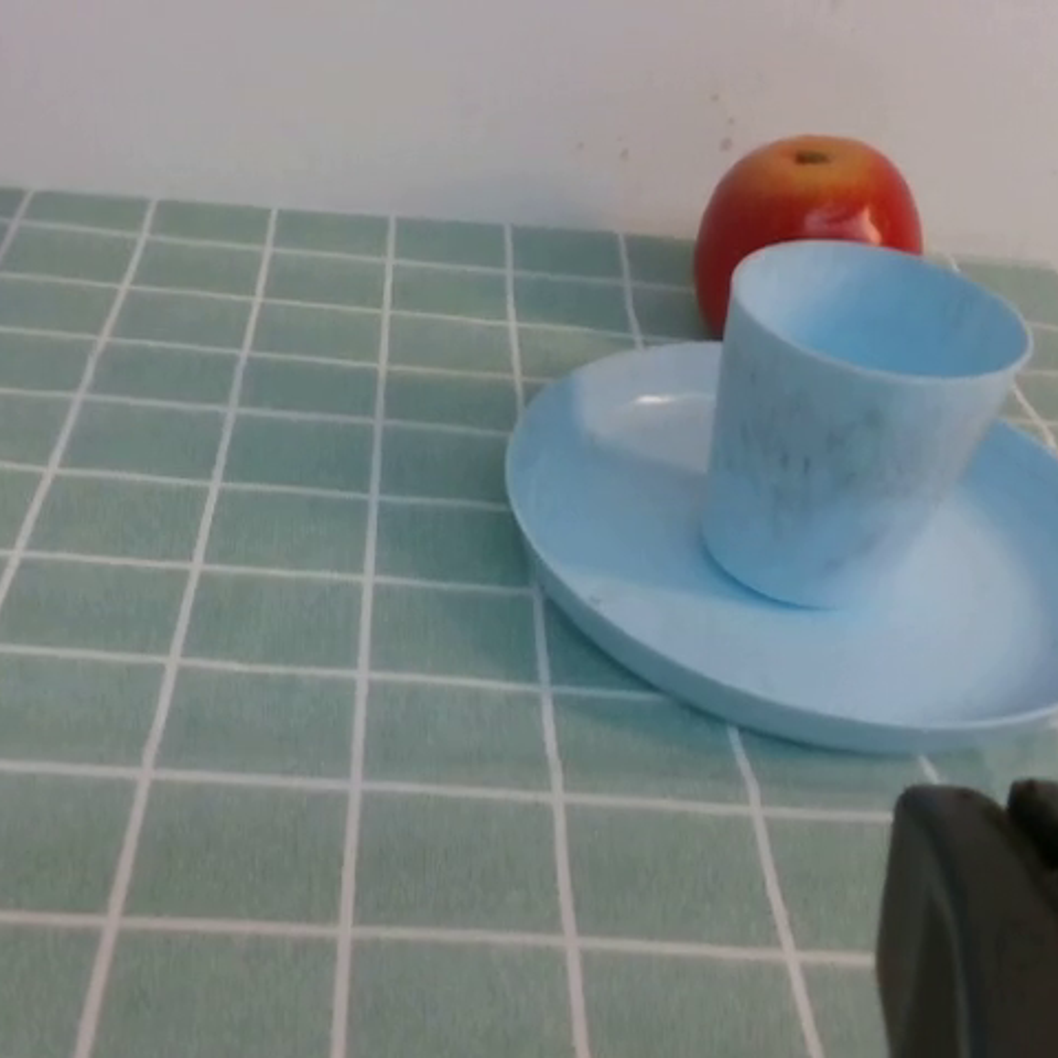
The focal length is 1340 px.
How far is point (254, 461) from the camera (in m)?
0.424
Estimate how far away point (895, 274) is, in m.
0.386
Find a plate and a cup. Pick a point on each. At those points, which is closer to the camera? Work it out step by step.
Plate: at (1015, 611), depth ≈ 39.8 cm
Cup: at (814, 435), depth ≈ 35.3 cm
Depths: 35.3 < 39.8
Answer: cup
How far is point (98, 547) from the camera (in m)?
0.382
